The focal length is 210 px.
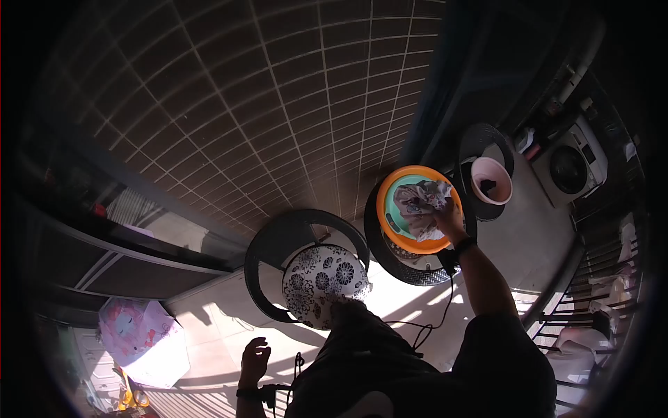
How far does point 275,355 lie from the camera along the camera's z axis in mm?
1096

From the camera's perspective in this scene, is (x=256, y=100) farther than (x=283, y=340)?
No

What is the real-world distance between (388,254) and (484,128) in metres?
1.000

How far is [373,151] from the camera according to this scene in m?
0.729

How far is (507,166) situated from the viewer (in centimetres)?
99.4

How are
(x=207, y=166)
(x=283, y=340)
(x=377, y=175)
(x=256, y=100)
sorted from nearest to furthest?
(x=256, y=100) → (x=207, y=166) → (x=377, y=175) → (x=283, y=340)

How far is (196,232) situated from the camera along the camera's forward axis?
1367mm

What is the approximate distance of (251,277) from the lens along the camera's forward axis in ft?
2.559

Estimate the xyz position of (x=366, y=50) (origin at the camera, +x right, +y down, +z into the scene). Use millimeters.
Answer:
(60, -314, 341)

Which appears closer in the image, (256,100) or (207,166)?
(256,100)

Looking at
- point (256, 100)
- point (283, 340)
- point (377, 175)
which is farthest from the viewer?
point (283, 340)

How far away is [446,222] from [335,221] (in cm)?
45.6

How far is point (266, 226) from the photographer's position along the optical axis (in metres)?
0.789

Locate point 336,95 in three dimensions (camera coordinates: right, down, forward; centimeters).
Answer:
(0.2, -24.6, 42.8)

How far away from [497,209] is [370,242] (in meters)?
0.969

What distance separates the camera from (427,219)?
57.9 centimetres

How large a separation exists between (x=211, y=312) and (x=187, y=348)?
0.458 meters

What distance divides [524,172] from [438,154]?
4.576 feet

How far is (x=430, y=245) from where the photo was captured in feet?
2.418

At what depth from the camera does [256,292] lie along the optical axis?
805 millimetres

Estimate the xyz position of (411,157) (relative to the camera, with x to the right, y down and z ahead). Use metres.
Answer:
(0.404, -0.261, 1.073)

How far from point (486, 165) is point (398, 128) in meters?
0.769
